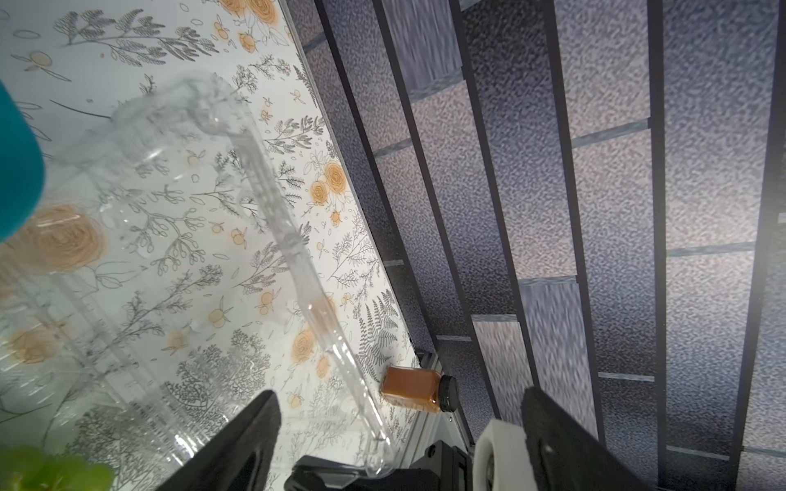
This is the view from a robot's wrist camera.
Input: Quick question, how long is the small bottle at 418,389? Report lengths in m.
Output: ~0.111 meters
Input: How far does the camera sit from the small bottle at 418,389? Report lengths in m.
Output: ~0.383 meters
